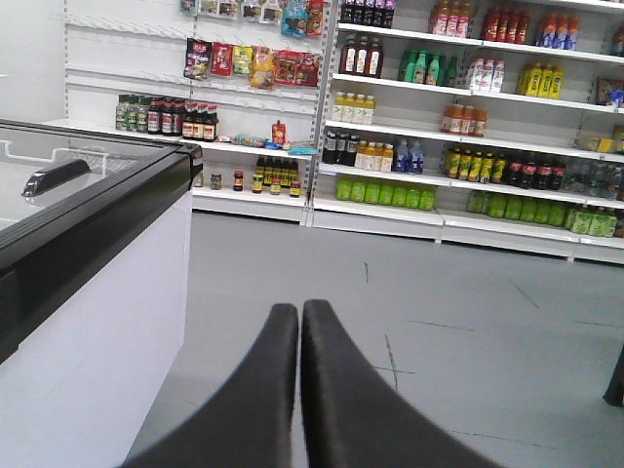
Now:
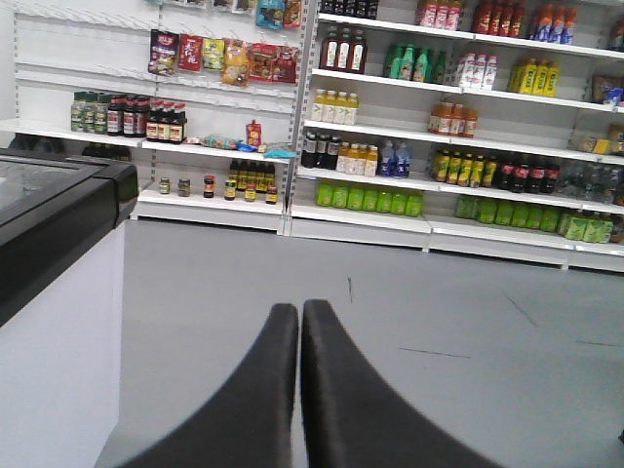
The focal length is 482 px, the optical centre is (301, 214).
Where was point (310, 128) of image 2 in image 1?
[331, 127]
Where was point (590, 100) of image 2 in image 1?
[594, 102]
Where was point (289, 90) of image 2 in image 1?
[311, 93]
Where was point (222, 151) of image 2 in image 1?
[250, 148]
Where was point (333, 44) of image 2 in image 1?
[352, 51]
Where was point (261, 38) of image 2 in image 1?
[286, 45]
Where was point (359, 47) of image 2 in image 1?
[375, 53]
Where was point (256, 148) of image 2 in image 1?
[281, 146]
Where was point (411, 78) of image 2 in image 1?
[424, 82]
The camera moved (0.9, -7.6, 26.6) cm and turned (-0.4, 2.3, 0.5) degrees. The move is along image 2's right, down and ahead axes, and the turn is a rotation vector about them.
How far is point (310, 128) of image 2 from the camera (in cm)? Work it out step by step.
In image 1: (331, 127)
Lens distortion: small
Corrected for the turn = (331, 127) rotated by (0.4, -2.3, -0.5) degrees = (311, 123)
Shift in y = 123 - 128 = -5 px, too small to triangulate
Depth by eye ~ 305.6 cm
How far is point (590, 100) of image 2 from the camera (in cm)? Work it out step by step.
In image 1: (594, 102)
Lens distortion: small
Corrected for the turn = (594, 102) rotated by (0.4, -2.3, -0.5) degrees = (568, 99)
Shift in x = 568 - 590 = -22 px
Pixels from centre = 568 - 301 = 267 px
Depth = (focal length * move right - pixels from centre * move ahead) / shift = (482 * 0.9 - 267 * 26.6) / (-22) = (433.8 - 7102.2) / (-22) = -6668.4 / (-22) = 303.1 cm
